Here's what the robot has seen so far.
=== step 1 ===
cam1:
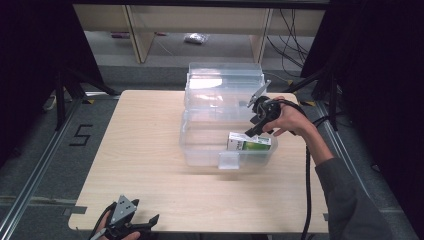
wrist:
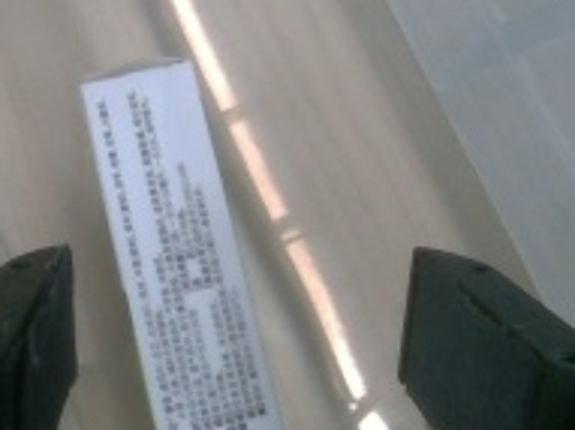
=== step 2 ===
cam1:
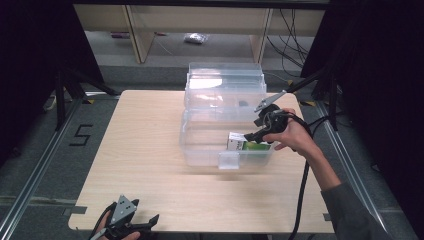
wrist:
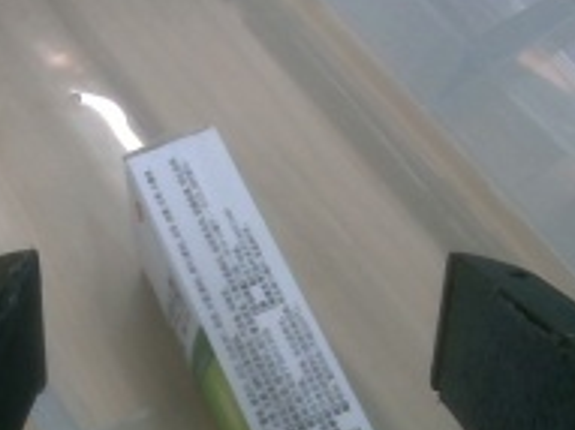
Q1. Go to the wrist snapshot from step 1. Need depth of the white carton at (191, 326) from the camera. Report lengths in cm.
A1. Around 14.3 cm.

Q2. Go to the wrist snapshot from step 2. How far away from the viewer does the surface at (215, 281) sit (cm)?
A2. Estimated at 16.5 cm.

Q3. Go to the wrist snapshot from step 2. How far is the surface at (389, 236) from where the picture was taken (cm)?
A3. 28.8 cm or so.

